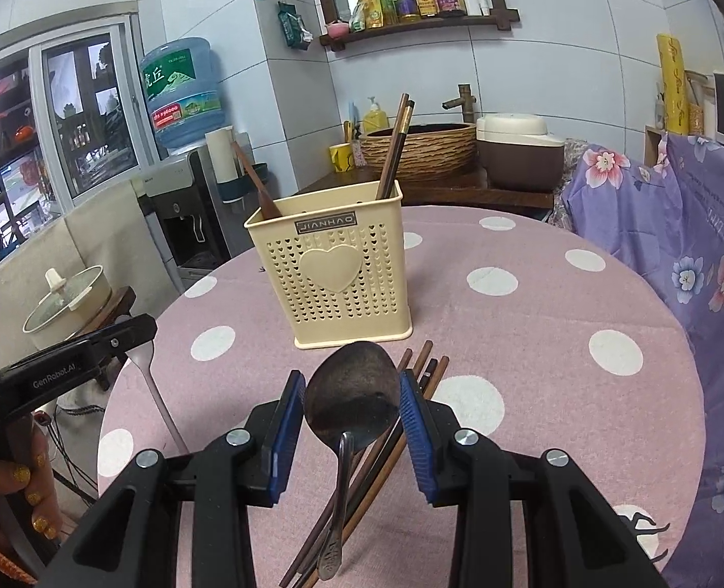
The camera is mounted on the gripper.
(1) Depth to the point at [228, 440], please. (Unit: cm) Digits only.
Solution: 7.2
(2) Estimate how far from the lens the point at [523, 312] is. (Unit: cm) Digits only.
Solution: 32.8
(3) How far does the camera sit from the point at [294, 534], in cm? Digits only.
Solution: 17.2
